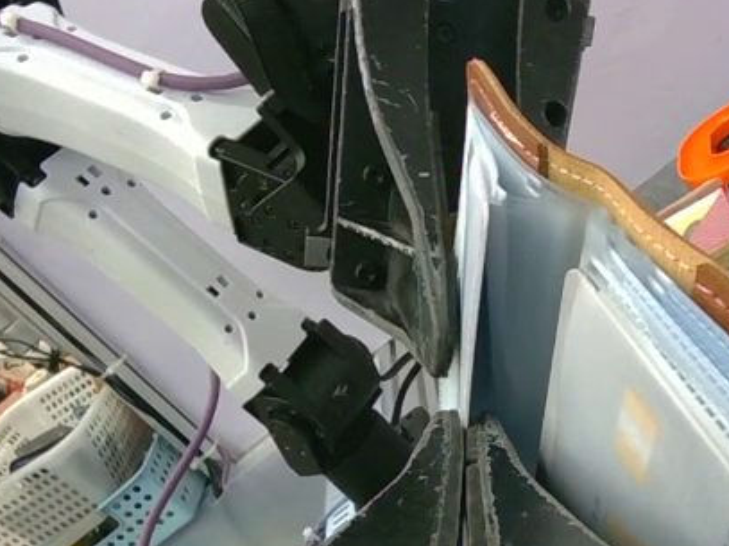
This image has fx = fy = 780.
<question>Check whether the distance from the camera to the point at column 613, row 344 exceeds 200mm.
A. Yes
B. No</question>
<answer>B. No</answer>
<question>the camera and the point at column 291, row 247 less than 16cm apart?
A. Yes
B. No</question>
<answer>B. No</answer>
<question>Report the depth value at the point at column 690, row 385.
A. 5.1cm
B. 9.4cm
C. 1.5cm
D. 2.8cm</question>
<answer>B. 9.4cm</answer>
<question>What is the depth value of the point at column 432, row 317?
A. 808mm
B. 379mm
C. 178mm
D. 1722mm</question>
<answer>C. 178mm</answer>
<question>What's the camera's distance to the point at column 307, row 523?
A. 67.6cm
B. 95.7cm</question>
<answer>A. 67.6cm</answer>
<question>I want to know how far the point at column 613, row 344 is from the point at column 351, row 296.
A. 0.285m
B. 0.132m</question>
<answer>B. 0.132m</answer>
